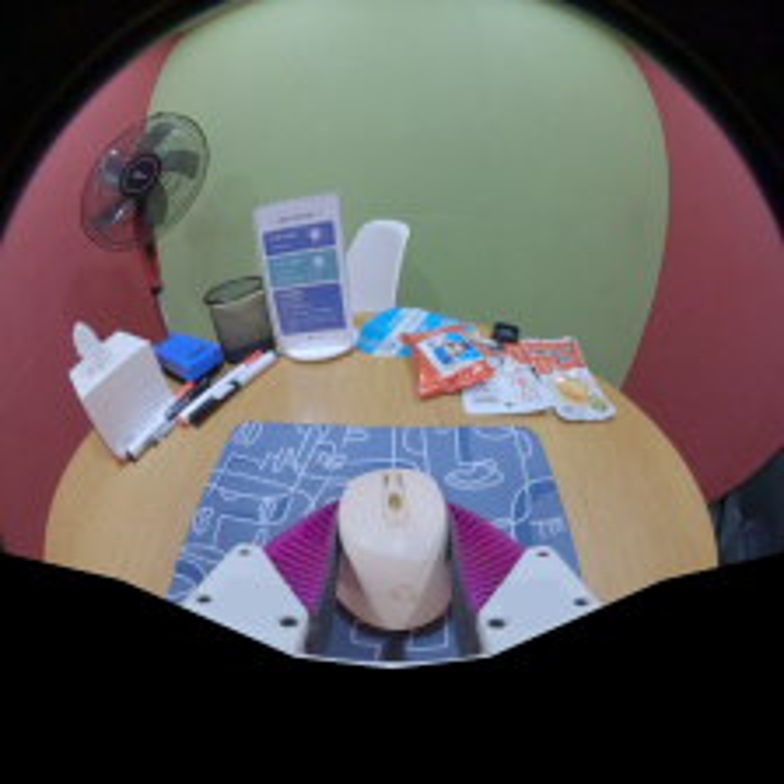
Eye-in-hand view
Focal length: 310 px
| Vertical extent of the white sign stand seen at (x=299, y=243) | 19.0 cm |
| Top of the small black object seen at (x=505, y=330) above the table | 1.8 cm |
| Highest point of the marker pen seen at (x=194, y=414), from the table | 1.6 cm |
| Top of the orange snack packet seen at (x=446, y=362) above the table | 3.3 cm |
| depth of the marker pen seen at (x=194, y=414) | 28.3 cm |
